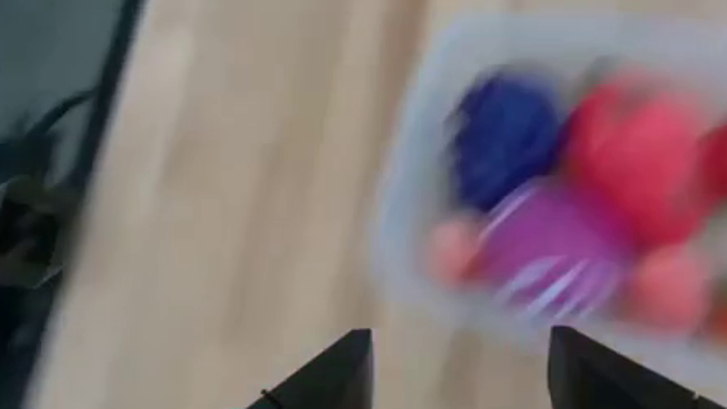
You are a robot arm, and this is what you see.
The pink ball-shaped fruit at [671, 281] less wide than 4 centimetres?
yes
camera to the pink ball-shaped fruit at [671, 281] distance pls
Spell it out.
nineteen centimetres
